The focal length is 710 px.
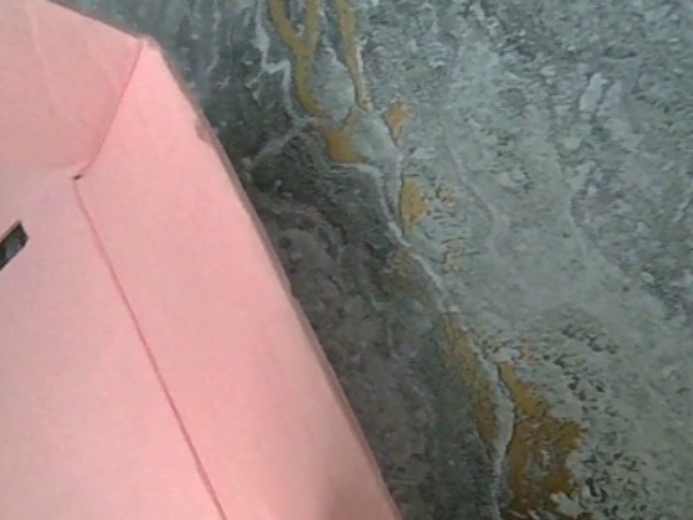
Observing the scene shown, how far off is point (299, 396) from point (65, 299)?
5.8 cm

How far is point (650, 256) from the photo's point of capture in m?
0.090

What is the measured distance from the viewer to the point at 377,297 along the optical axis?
11.0cm

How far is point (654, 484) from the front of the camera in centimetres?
9.0

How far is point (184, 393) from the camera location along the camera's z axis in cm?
11.8

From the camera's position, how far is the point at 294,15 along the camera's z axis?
11.6 cm

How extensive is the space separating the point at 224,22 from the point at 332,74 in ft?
0.077

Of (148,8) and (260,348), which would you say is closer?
(260,348)

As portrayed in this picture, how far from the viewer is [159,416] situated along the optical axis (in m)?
0.122

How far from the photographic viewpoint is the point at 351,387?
0.112m

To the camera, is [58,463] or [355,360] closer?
[355,360]

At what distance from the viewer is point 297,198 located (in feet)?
0.381

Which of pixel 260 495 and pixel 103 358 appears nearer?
pixel 260 495

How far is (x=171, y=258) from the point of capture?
115mm

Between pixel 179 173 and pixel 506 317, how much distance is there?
0.177ft

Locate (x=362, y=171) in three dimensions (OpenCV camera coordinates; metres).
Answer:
(0.003, -0.014, 0.110)

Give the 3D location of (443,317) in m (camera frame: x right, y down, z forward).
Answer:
(0.015, 0.009, 0.104)

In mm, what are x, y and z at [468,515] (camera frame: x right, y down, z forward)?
(18, 39, 103)

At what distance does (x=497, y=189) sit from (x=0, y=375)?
111 millimetres

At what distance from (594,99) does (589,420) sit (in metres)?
0.043
